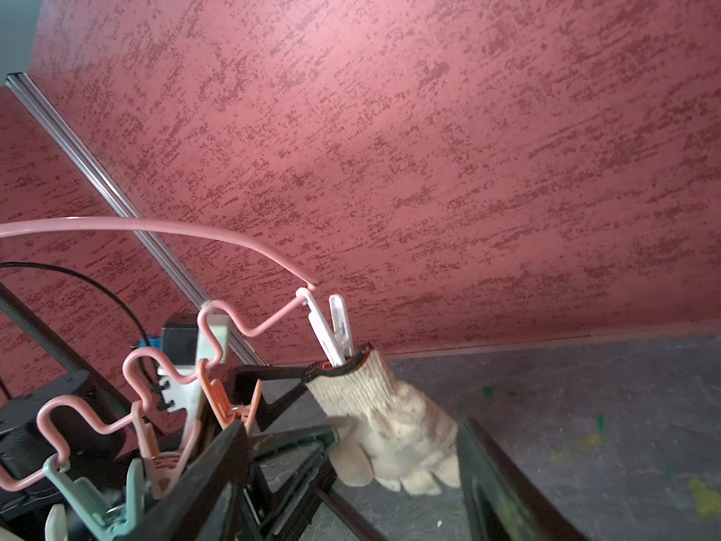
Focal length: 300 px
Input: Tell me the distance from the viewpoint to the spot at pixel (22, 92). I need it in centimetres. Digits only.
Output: 66.8
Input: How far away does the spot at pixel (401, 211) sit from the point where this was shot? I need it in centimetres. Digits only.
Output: 52.7
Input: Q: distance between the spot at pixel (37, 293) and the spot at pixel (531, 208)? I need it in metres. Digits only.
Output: 0.992
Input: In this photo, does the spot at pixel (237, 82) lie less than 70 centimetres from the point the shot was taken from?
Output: yes
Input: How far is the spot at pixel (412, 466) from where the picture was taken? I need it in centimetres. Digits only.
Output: 24.1
